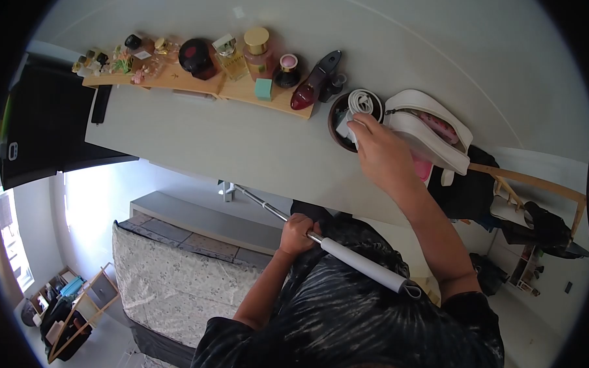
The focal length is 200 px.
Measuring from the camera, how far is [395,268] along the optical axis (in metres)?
0.362

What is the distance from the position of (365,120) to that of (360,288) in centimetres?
29.4

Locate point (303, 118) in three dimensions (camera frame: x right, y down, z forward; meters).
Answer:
(0.021, -0.153, 0.452)

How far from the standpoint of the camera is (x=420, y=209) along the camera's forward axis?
278mm

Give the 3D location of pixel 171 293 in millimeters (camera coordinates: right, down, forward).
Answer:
(-682, 587, 821)

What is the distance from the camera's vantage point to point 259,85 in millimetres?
340

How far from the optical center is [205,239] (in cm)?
102.3

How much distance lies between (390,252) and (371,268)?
0.104m

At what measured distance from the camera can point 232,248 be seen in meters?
1.039

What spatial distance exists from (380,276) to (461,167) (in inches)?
11.15

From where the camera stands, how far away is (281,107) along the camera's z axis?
42.8cm

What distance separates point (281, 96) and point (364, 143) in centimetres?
22.3

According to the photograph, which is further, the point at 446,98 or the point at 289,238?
the point at 289,238

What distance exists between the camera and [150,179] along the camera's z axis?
1.229m

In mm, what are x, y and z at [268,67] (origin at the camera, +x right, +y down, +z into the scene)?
(-51, -227, 339)

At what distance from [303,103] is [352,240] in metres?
0.357

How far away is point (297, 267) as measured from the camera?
0.494 meters

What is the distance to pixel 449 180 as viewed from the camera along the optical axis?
15.21 inches

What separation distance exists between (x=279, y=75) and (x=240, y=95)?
126 mm
